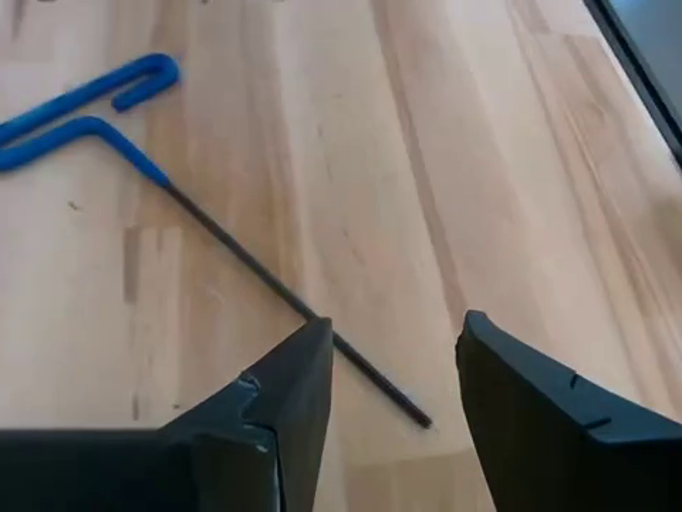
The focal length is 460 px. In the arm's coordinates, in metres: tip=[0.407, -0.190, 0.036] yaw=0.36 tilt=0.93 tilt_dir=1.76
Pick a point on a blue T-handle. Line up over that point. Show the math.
Blue T-handle: pixel (67, 104)
Where the gripper would land: (361, 386)
Offset right in the image ≈ -0.109 m
Offset up in the image ≈ 0.094 m
Image right, in the arm's axes = (cos(yaw), sin(yaw)) = (cos(0.36), sin(0.36)) = (0.936, 0.352)
Image up, in the arm's axes = (-sin(yaw), cos(yaw)) = (-0.352, 0.936)
Move = offset right × image right + offset up × image up = -0.109 × (0.936, 0.352) + 0.094 × (-0.352, 0.936) = (-0.135, 0.050) m
Goal = tip + move = (0.407, -0.190) + (-0.135, 0.050) = (0.272, -0.140) m
Length of the move = √((-0.135)² + 0.050²) = 0.144 m
Lined up to begin with (within 0.02 m)? 0.144 ≥ 0.02, so no
